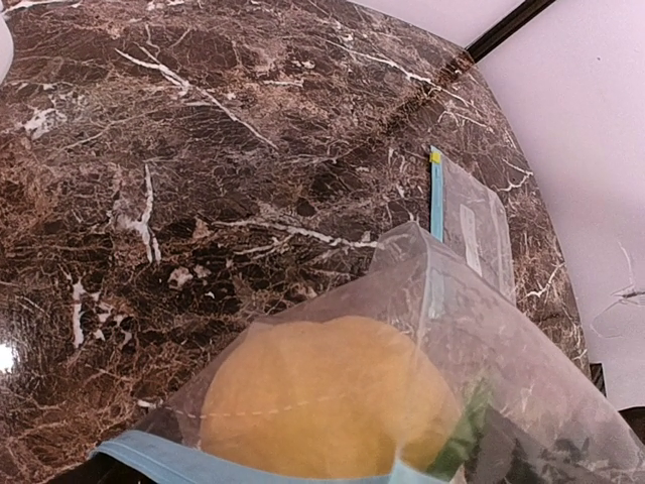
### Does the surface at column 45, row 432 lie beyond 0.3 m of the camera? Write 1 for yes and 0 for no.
0

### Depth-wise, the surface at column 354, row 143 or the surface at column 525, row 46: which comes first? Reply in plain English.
The surface at column 354, row 143, I think.

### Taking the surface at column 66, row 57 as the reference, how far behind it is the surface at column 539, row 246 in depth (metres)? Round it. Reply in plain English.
That's about 0.26 m.

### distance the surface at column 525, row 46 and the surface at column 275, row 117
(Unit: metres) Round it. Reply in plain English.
Estimated: 0.63 m.

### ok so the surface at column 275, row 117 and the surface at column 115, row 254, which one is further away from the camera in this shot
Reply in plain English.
Probably the surface at column 275, row 117.

